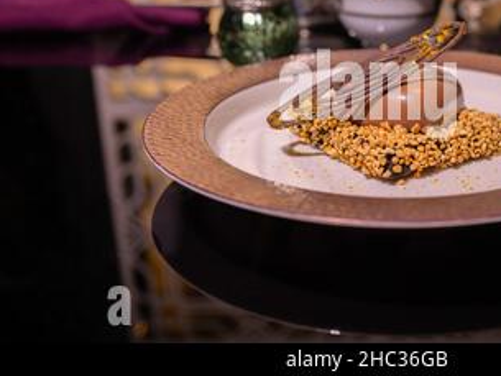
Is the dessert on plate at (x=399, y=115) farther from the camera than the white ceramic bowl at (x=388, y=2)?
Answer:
Nope.
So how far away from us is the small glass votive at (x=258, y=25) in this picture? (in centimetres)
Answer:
90.5 centimetres.
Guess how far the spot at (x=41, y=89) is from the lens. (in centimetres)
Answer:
88.5 centimetres.
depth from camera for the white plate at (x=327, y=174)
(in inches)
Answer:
27.4 inches.
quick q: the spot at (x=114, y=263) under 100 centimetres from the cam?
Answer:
Yep.
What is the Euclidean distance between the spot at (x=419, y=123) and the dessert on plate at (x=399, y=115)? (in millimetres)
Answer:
13 millimetres.
